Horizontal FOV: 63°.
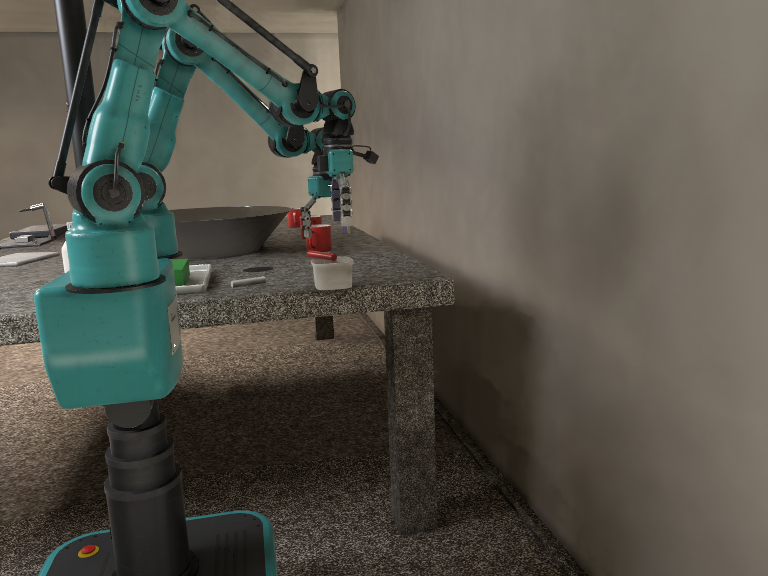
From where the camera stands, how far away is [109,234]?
1061 millimetres

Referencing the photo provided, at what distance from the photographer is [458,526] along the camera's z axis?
200.4 cm

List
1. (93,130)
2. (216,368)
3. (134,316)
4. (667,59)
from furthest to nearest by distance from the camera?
(216,368) → (667,59) → (134,316) → (93,130)

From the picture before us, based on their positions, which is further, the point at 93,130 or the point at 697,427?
the point at 697,427

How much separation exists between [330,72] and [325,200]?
120.2 centimetres

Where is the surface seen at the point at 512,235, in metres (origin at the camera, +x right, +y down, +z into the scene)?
(0.425, -0.174, 2.061)

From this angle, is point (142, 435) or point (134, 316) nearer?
point (134, 316)

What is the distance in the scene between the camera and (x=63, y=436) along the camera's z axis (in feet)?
9.215

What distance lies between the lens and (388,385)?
6.441 ft

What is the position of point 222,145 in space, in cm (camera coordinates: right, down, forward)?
(-150.5, -132.8, 580.3)

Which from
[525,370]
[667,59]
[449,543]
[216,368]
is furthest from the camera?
[216,368]

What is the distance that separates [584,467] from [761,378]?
0.724 meters

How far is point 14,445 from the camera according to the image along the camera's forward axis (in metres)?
2.735

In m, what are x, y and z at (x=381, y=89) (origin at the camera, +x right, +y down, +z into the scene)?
(-0.015, -1.190, 3.734)

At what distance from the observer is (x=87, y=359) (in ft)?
3.749

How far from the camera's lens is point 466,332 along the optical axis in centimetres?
258.9

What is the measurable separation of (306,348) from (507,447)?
78.50 inches

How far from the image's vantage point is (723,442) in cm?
119.1

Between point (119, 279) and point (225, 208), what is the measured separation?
1844 mm

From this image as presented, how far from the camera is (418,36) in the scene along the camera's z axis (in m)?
2.911

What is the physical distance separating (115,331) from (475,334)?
1.597 meters

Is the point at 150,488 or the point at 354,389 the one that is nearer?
the point at 150,488

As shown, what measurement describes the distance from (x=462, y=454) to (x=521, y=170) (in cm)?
117.0
